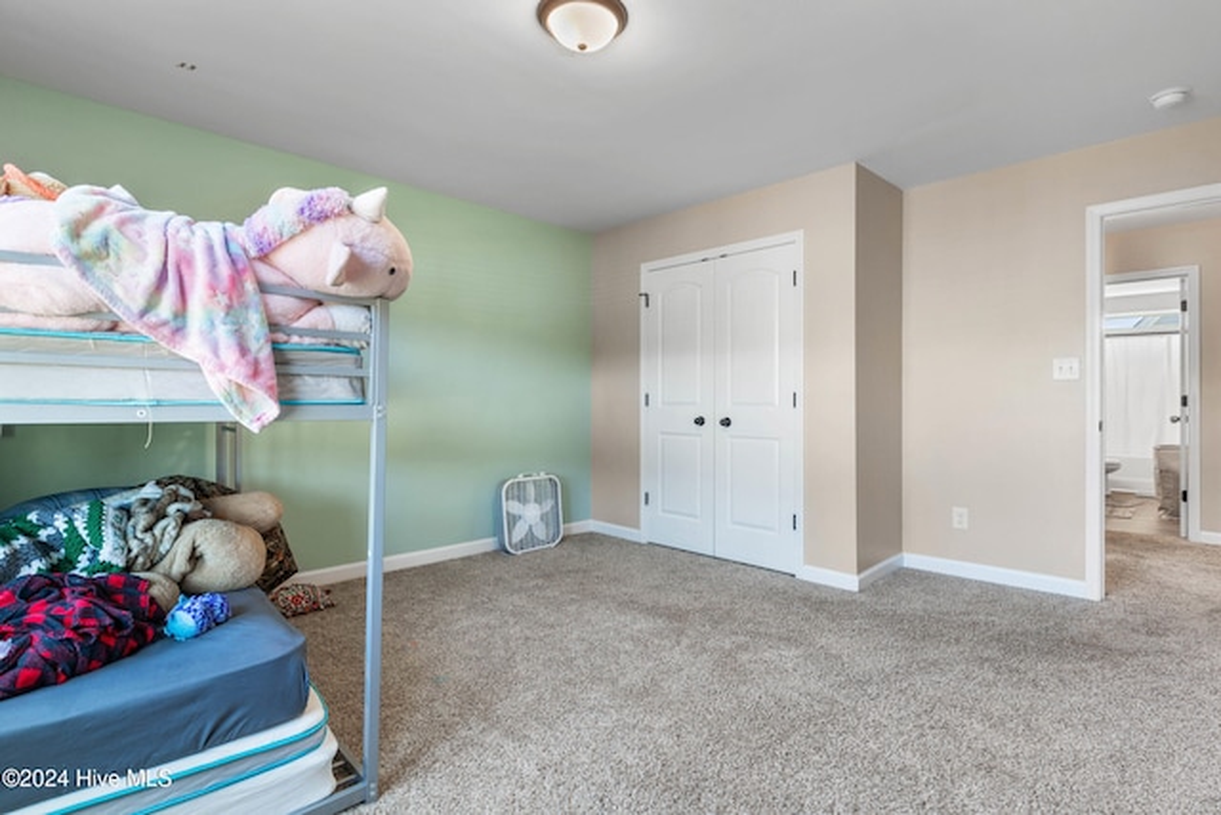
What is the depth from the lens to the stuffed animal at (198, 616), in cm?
164.6
